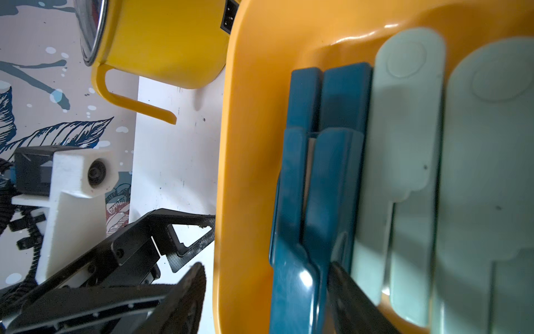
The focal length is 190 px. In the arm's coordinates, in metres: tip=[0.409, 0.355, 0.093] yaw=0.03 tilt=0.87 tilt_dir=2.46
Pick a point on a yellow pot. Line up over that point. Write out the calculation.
Yellow pot: pixel (164, 41)
Spot straight below the gripper: (279, 264)
Error right in the image ≈ -0.121 m
Error up in the image ≈ 0.164 m
Image right, in the arm's axes = (cos(yaw), sin(yaw)) = (cos(0.03), sin(0.03)) = (1.000, 0.030)
Image up, in the arm's axes = (-sin(yaw), cos(yaw)) = (-0.030, 1.000)
Move = error right × image right + error up × image up = -0.121 × (1.000, 0.030) + 0.164 × (-0.030, 1.000) = (-0.126, 0.160) m
Goal = tip + move = (0.409, 0.355) + (-0.126, 0.160) = (0.283, 0.515) m
Length of the move = √((-0.126)² + 0.160²) = 0.204 m
Lined up before the move (within 0.02 m)? 0.204 ≥ 0.02, so no
